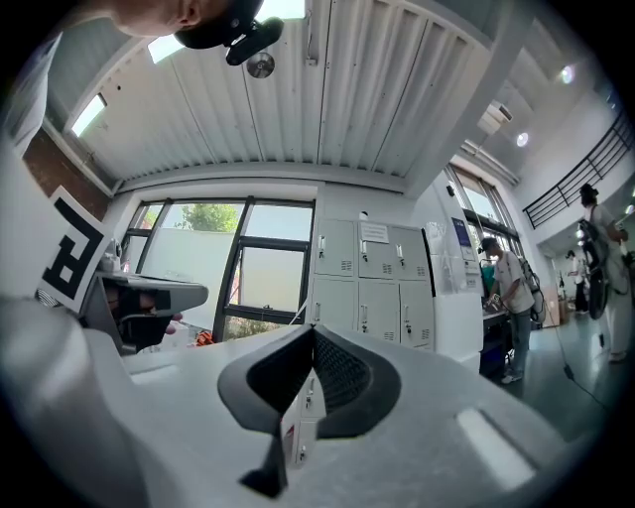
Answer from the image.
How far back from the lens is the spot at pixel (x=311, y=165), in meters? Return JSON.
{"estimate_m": 1.719}

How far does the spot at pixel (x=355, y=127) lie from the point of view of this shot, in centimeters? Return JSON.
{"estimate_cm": 126.2}

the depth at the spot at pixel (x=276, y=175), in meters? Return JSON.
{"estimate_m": 1.710}

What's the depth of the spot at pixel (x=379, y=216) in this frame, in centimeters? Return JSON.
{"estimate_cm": 165.6}

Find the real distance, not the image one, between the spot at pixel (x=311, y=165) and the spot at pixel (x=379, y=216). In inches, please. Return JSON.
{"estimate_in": 41.4}

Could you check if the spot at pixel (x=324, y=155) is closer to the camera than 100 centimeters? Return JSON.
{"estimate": false}

